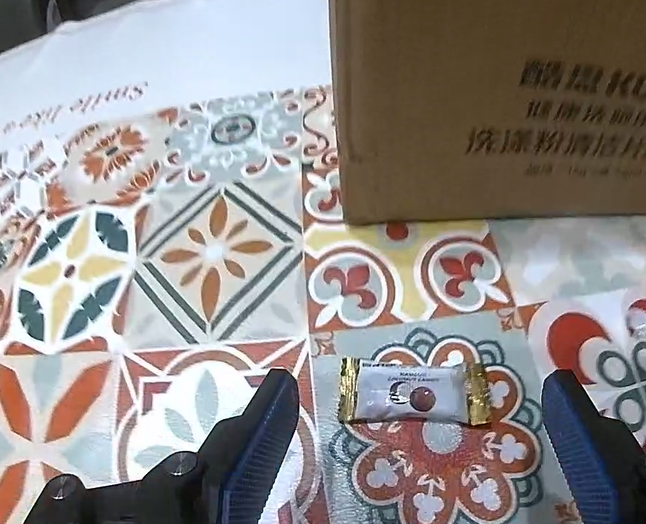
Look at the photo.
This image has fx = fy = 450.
How much farther from the viewer is point (x=296, y=222) than point (x=563, y=73)? Reply in plain English. That's about 8.8 centimetres.
Guess how far the brown cardboard box near (x=542, y=61) is from the lens. Reply in plain English. Around 13.2 centimetres.
How much distance separates the camera from point (x=527, y=144)? Reply in plain English. The depth is 16.7 centimetres.
Where along the depth axis is point (x=372, y=155), counting from the camera? Reply in plain English. Approximately 17.6 centimetres.
How far off is point (x=302, y=54) from whoever took this picture? Reply in plain English. Point (x=302, y=54) sits about 33.1 centimetres away.
Point (x=372, y=155) is how far from point (x=527, y=144)? Reply in plain English. They're about 6.5 centimetres apart.
